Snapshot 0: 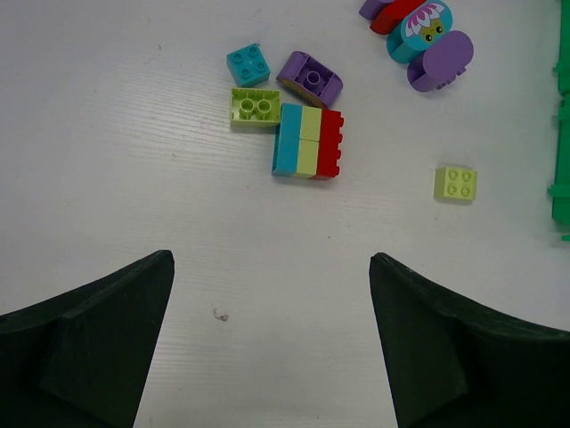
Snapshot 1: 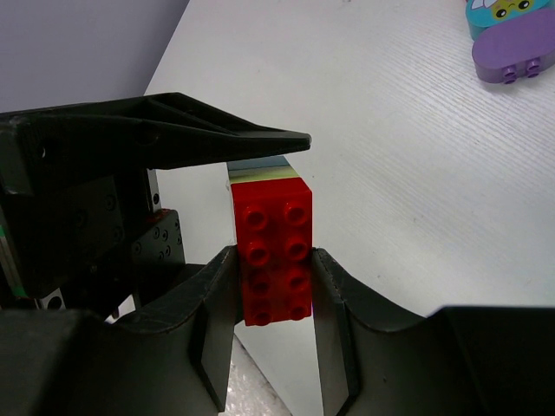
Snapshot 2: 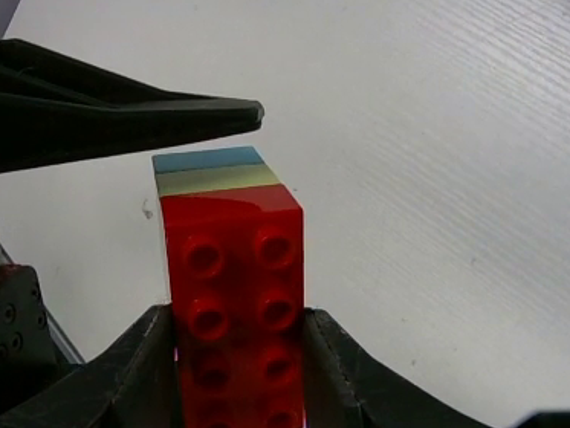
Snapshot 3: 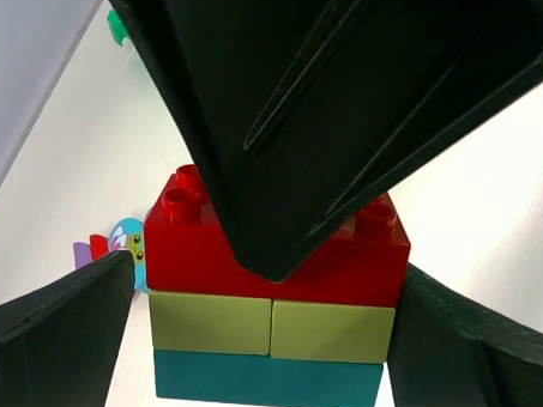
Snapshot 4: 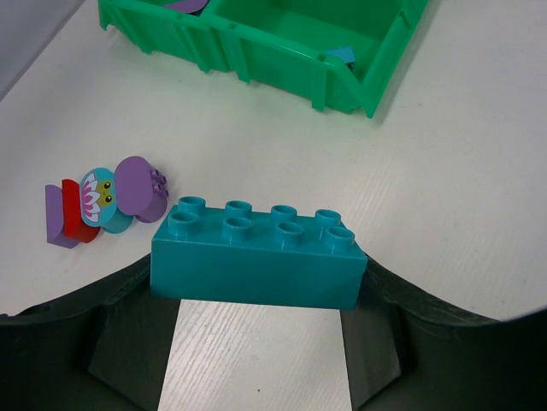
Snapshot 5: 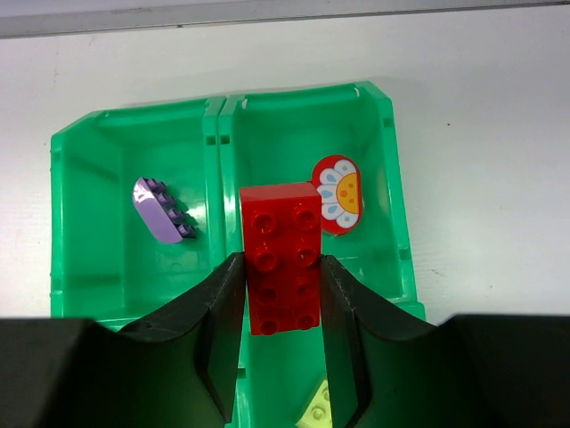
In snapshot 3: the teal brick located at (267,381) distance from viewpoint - 12.7 centimetres
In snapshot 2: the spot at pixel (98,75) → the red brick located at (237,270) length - 7.4 centimetres
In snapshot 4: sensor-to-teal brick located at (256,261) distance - 9.7 centimetres
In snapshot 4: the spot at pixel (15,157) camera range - 40.2 centimetres
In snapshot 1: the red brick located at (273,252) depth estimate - 14.0 centimetres
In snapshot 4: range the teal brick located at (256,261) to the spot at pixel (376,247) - 22.8 centimetres
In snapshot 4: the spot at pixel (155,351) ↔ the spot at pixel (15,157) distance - 41.3 centimetres
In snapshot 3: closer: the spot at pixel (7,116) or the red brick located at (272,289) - the red brick located at (272,289)
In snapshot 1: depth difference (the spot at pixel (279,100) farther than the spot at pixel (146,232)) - 26.6 centimetres
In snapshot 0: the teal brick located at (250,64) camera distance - 32.7 centimetres
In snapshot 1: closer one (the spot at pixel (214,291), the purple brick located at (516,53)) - the spot at pixel (214,291)
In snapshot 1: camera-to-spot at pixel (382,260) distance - 34.7 centimetres
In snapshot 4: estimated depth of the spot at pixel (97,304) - 7.9 centimetres
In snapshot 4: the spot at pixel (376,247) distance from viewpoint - 30.1 centimetres
